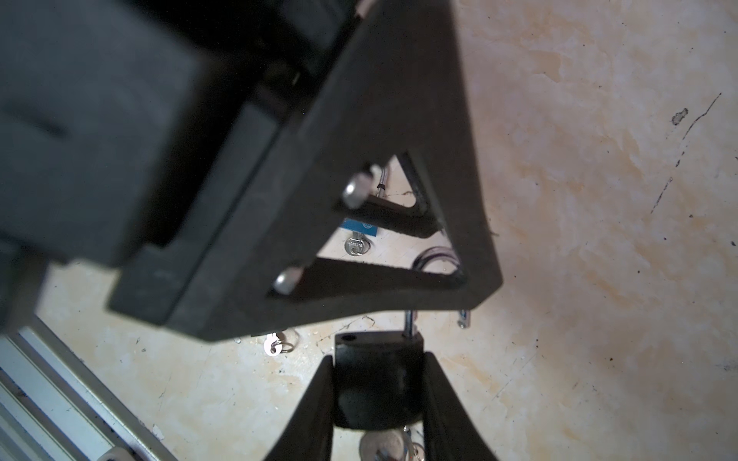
1. Give me the range from the camera to the surface at (125, 401).
A. 18.8 inches
B. 9.3 inches
B.
2. farther from camera: the surface at (539, 28) or the black padlock located at (377, 383)?
A. the black padlock located at (377, 383)
B. the surface at (539, 28)
B.
3. depth from camera for the surface at (625, 301)
A. 5.0 inches
B. 19.4 inches
C. 9.8 inches
C.
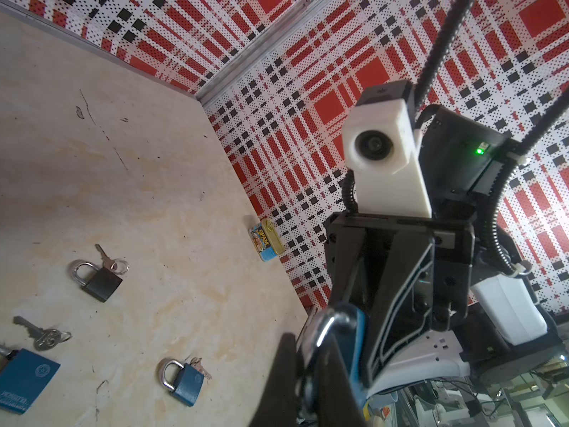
4. Give me the range from the camera to the Spam tin located at (265, 240).
A. 25.3 inches
B. 44.8 inches
A.
5. farther from camera: the surface at (221, 210) or the surface at (92, 186)?
A. the surface at (92, 186)
B. the surface at (221, 210)
B.
6. depth from camera for the surface at (362, 72)
A. 25.7 inches
B. 6.1 inches
C. 3.0 inches
D. 12.5 inches
A.
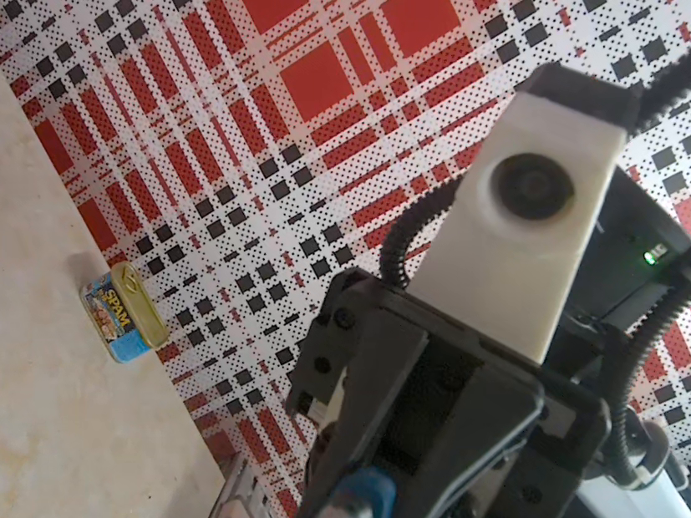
7. Give me the range from the camera to the surface at (381, 406).
A. 6.5 inches
B. 14.0 inches
A.
8. farther from camera: the surface at (622, 256) or the surface at (114, 320)?
A. the surface at (114, 320)
B. the surface at (622, 256)
A.
9. depth from camera for the surface at (314, 232)
A. 5.2 inches
B. 16.5 inches
C. 9.3 inches
D. 29.2 inches
D.
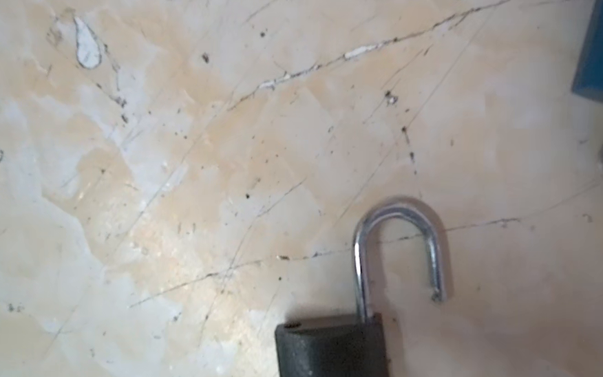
10. Give me the range from the camera to the surface at (430, 169).
A. 5.3 inches
B. 2.7 inches
C. 1.4 inches
A.
11. farther from camera: the surface at (445, 65) or the surface at (54, 237)?
A. the surface at (445, 65)
B. the surface at (54, 237)
B.
12. depth from camera for the surface at (343, 254)
A. 11.4 inches
B. 5.5 inches
C. 1.3 inches
D. 2.7 inches
B.
